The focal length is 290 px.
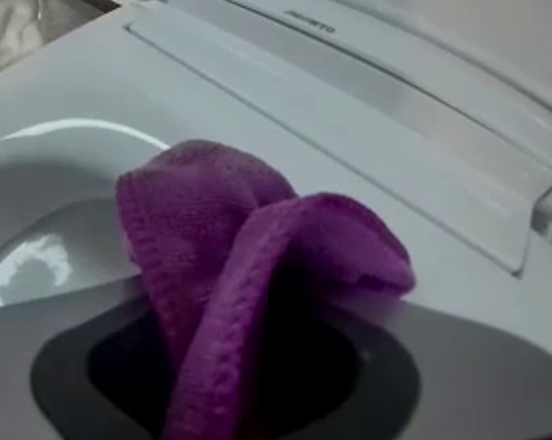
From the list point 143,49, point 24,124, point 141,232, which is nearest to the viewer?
point 141,232

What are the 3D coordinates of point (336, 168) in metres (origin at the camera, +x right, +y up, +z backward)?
(0.032, 0.025, -0.150)

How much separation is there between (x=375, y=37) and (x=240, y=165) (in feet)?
0.396

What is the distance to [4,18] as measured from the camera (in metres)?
0.559

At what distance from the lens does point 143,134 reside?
0.489 feet

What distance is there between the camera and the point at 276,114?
0.159 meters

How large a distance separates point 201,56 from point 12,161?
14.1 centimetres

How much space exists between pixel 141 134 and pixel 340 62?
0.408ft

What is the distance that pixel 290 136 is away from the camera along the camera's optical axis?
0.155 meters

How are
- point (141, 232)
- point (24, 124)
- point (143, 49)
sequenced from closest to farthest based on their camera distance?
point (141, 232), point (24, 124), point (143, 49)

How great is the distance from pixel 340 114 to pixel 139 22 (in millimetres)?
177

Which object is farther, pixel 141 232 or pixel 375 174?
pixel 375 174

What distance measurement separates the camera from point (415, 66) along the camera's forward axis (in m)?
0.142

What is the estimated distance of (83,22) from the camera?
91.0cm

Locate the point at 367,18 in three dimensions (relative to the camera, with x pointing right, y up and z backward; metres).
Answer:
(0.063, 0.122, -0.154)

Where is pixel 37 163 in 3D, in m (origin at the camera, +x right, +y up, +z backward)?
(-0.140, 0.025, -0.138)

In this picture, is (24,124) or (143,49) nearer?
(24,124)

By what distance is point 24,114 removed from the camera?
0.137 meters

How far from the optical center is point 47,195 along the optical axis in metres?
0.171

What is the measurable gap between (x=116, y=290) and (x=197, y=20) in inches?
7.85

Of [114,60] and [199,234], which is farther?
[114,60]

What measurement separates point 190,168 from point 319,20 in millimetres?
130

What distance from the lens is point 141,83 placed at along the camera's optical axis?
0.521 ft
